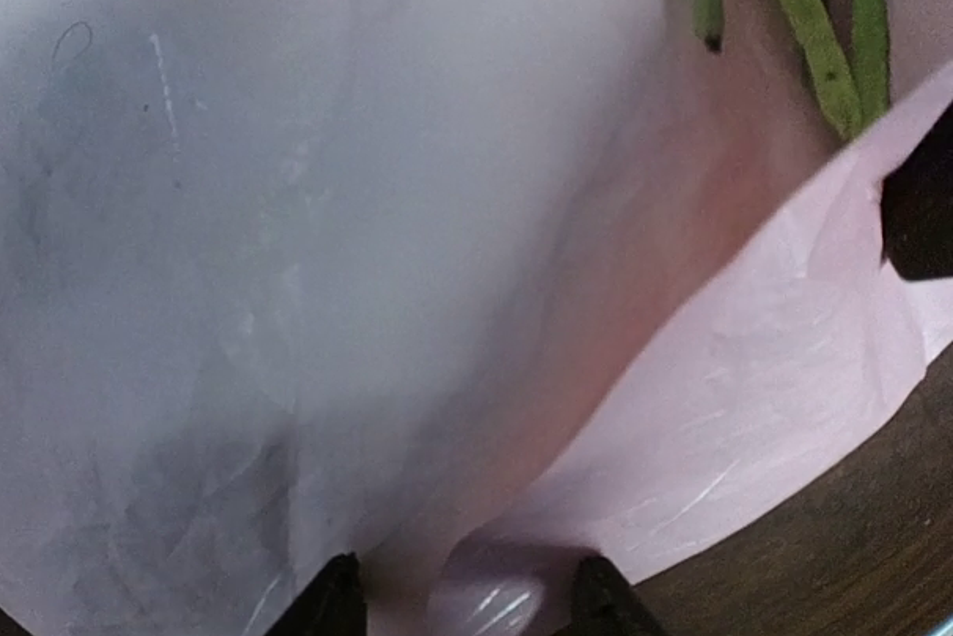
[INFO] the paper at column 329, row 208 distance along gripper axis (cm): 2.0
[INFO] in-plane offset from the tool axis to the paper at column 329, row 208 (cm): left 2.3 and up 6.7
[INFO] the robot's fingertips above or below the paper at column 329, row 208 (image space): below
